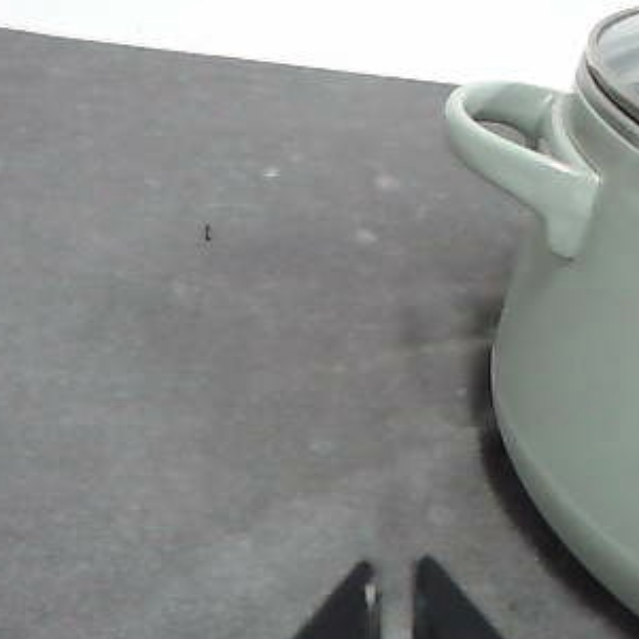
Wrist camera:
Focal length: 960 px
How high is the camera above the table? It's 20.9 centimeters up.
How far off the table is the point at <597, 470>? Its height is 5.3 centimeters.
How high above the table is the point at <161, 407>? It's 0.0 centimeters up.
